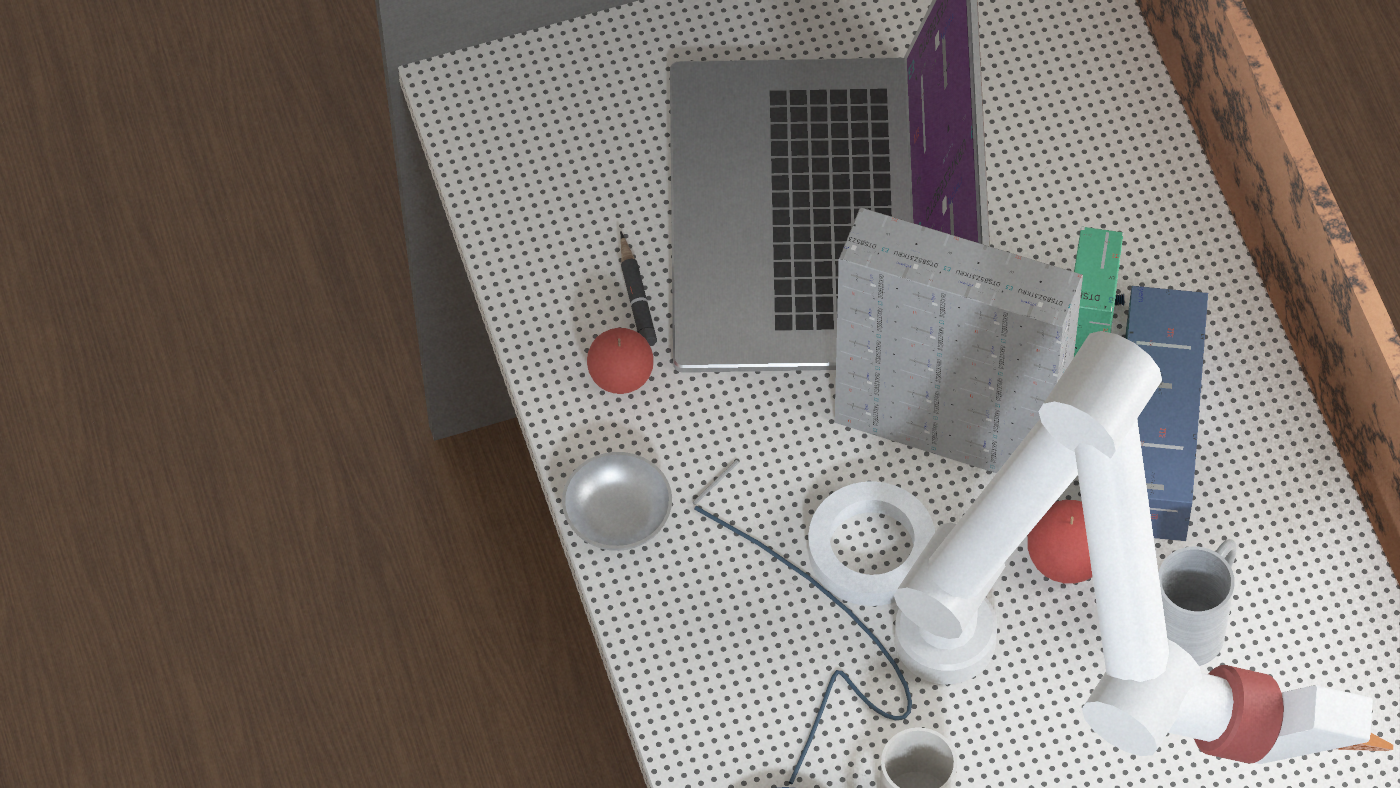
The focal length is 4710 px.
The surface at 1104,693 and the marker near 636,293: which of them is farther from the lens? The marker near 636,293.
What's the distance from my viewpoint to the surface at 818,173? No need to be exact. ~4.4m.
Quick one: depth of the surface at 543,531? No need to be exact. ~5.1m.
